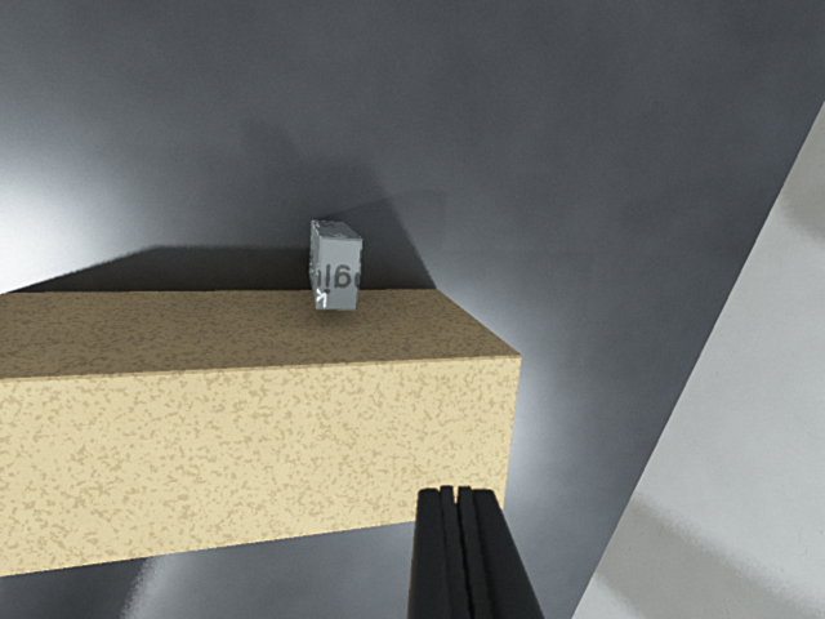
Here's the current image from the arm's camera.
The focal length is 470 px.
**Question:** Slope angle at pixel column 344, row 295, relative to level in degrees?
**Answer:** Roughly 0 degrees.

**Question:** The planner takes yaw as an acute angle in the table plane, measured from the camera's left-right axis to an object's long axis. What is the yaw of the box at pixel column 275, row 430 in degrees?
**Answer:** Roughly 3 degrees.

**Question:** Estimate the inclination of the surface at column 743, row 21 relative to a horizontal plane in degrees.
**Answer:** Roughly 0 degrees.

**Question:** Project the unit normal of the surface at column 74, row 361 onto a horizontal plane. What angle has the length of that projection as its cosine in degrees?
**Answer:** Roughly 0 degrees.

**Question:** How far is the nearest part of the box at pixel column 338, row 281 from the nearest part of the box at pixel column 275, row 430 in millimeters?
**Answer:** Roughly 7 millimetres.

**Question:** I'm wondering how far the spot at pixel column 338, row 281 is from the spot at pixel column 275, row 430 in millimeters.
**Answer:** Roughly 55 millimetres.

